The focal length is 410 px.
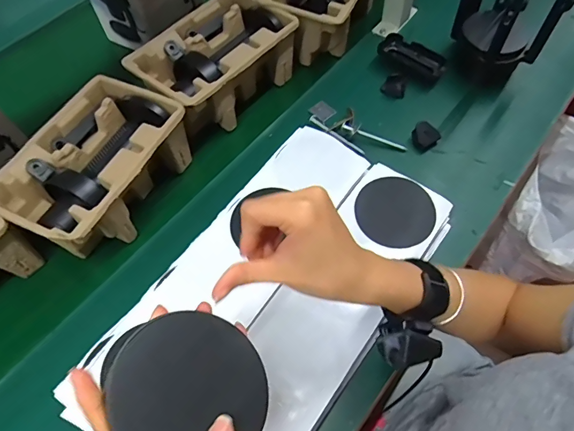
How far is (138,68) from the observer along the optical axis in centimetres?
57.0

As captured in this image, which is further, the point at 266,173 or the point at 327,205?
the point at 266,173

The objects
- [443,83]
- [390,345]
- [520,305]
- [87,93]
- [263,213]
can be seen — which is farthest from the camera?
[443,83]

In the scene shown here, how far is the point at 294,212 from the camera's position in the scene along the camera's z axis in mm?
279

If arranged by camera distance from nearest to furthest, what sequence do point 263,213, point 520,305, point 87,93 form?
point 263,213 → point 520,305 → point 87,93

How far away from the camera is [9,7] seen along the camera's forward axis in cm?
81.4

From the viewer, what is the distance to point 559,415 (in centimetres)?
23.9

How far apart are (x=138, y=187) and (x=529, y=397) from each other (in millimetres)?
502

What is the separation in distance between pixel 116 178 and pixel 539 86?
628 mm

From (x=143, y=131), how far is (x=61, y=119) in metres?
0.115

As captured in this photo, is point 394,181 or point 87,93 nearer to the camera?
point 394,181

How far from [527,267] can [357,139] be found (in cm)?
51.1

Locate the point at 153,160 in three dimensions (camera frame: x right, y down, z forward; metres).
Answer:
(-0.188, -0.079, 0.593)

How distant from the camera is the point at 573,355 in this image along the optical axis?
0.272 m

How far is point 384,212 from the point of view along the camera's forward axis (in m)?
0.482

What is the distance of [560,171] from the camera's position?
0.961 m

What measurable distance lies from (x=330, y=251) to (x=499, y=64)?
50.3cm

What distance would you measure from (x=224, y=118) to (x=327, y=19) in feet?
0.679

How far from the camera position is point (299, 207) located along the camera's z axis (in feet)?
0.920

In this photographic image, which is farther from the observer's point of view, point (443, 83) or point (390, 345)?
point (443, 83)

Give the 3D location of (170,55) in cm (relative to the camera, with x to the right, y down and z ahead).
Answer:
(-16.7, -23.0, 59.7)

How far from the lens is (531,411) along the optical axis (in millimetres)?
252

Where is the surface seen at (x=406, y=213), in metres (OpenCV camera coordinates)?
(0.144, -0.003, 0.485)
